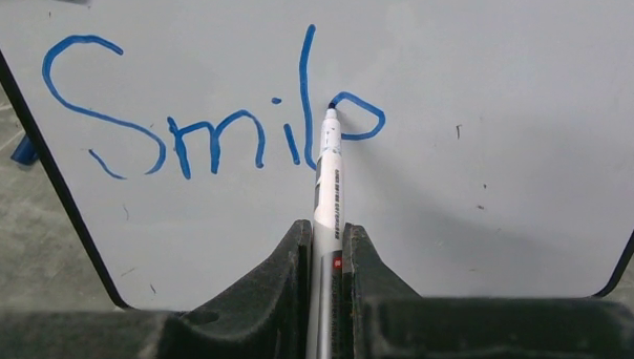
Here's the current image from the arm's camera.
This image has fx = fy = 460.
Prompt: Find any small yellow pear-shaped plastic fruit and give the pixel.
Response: No small yellow pear-shaped plastic fruit visible.

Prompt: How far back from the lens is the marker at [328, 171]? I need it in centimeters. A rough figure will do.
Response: 16

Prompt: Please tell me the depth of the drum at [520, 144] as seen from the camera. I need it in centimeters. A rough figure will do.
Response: Not found.

